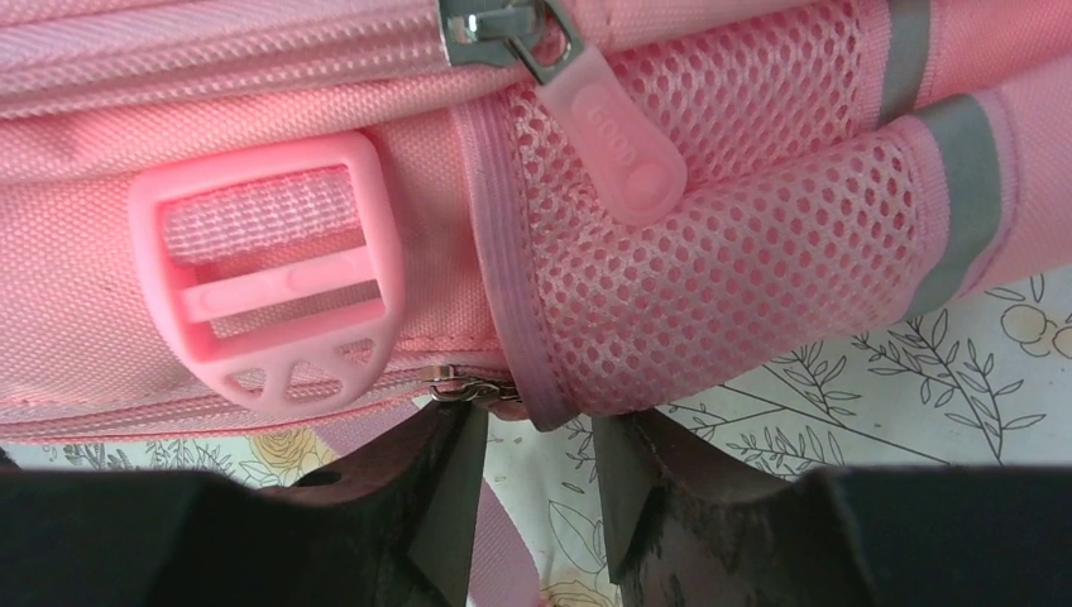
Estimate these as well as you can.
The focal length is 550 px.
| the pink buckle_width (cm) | 3.5 |
